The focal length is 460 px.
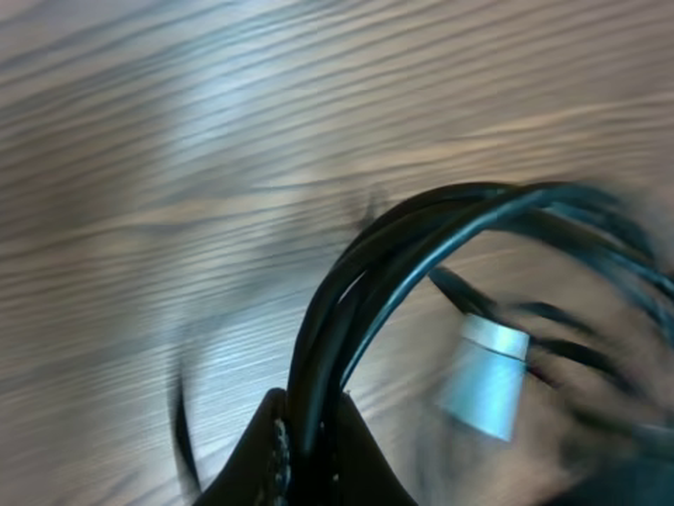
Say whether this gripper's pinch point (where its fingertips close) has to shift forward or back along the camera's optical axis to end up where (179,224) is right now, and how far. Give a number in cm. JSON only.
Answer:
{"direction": "forward", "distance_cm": 16.0}

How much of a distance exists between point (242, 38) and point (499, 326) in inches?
10.82

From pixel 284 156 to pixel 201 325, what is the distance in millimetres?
114

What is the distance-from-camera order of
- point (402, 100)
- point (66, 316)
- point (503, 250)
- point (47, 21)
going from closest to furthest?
point (47, 21) < point (66, 316) < point (402, 100) < point (503, 250)

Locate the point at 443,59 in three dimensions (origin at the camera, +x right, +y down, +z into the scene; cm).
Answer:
(6.4, -11.8, 28.0)

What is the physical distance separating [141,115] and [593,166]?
1.027ft

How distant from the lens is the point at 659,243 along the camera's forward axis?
0.395 meters

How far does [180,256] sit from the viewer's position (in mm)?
261

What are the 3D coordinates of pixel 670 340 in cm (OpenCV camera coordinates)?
(31.2, 8.2, 43.6)

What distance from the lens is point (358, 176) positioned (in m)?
0.284

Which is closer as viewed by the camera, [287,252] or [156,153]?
[156,153]

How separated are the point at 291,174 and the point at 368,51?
8.4cm

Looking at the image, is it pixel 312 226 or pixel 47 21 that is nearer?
pixel 47 21

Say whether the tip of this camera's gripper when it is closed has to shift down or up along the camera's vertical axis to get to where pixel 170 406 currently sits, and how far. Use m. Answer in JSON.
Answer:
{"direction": "down", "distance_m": 0.065}

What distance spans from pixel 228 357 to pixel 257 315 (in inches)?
1.33

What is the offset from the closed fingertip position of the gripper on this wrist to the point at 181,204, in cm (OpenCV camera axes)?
(-8.2, -6.1, 15.8)

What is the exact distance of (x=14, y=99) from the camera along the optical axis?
212 mm

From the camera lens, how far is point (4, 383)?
24.8 cm

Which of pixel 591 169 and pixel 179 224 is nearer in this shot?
pixel 179 224

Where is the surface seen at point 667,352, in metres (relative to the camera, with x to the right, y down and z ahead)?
(0.311, 0.093, 0.438)

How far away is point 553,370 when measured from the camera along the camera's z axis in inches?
15.65

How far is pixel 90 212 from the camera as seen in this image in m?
0.238

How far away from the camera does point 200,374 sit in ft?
0.942

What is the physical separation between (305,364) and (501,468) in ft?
1.321

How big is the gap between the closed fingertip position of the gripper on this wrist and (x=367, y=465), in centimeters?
3.3

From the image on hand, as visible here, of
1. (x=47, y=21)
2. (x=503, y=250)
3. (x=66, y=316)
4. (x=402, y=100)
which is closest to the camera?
(x=47, y=21)

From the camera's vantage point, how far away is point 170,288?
0.867 ft
